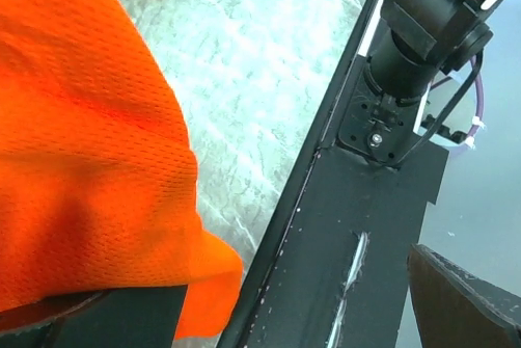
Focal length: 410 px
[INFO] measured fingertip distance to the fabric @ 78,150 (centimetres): 8.4
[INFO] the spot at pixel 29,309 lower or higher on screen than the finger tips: lower
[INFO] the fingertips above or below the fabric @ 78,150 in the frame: below
